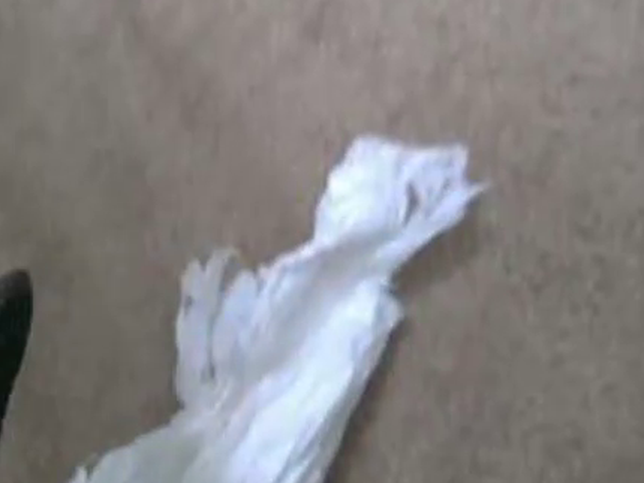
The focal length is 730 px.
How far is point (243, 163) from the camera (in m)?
0.201
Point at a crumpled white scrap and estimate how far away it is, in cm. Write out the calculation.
Pixel: (255, 422)
Edges: (175, 347), (342, 438)
Apparent span = √((342 − 175)² + (438 − 347)²) = 190 px
Real span ≈ 4.3 cm
Depth = focal length × real span ÷ apparent span = 730 × 4.3 ÷ 190 = 16.5 cm
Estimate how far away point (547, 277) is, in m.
0.189
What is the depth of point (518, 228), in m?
0.193
